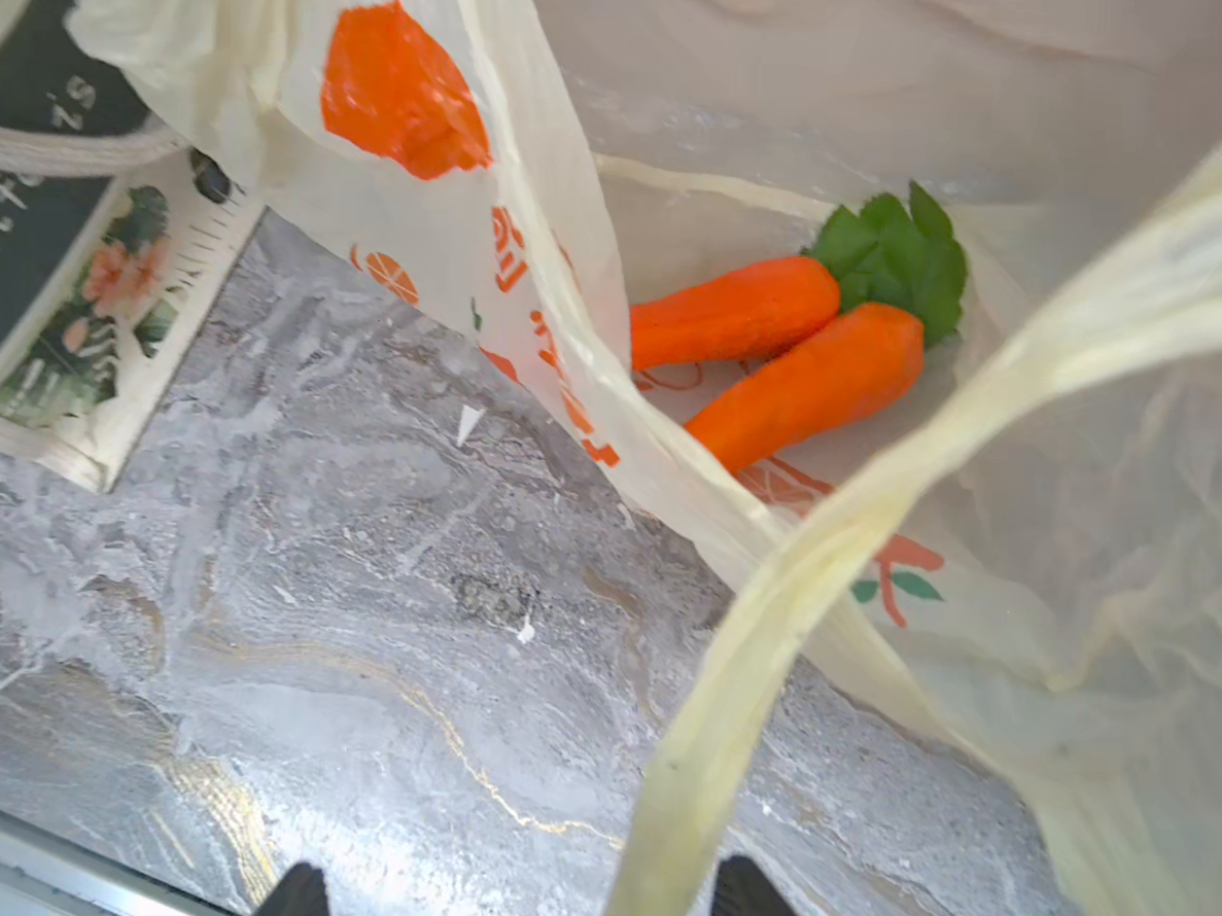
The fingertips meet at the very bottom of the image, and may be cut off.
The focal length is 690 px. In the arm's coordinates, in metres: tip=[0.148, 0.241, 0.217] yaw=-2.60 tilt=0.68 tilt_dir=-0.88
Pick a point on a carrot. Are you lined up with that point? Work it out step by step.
Carrot: pixel (847, 373)
Where the gripper would land if lowered vertically: (568, 734)
Offset right in the picture ≈ 0.108 m
Offset up in the picture ≈ 0.124 m
Picture right, in the arm's axes = (cos(yaw), sin(yaw)) = (cos(-2.60), sin(-2.60)) = (-0.857, -0.516)
Picture up, in the arm's axes = (-sin(yaw), cos(yaw)) = (0.516, -0.857)
Move = offset right × picture right + offset up × picture up = 0.108 × (-0.857, -0.516) + 0.124 × (0.516, -0.857) = (-0.029, -0.162) m
New position = tip + move = (0.148, 0.241) + (-0.029, -0.162) = (0.119, 0.079) m
Length of the move = √((-0.029)² + (-0.162)²) = 0.165 m
Lined up (within 0.02 m)? 0.165 ≥ 0.02, so no
